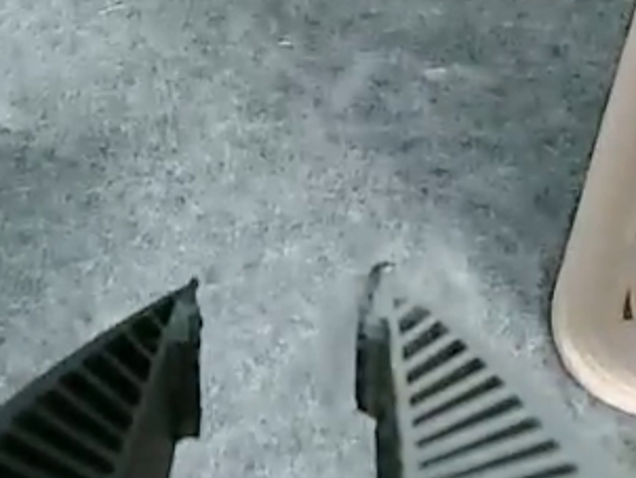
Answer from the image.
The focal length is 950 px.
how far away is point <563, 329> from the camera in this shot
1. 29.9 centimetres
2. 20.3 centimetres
2
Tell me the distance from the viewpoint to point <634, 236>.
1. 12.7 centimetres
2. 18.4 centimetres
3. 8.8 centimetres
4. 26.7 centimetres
2
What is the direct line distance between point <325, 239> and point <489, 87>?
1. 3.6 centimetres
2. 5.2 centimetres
2
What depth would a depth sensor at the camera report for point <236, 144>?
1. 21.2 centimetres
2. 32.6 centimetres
1
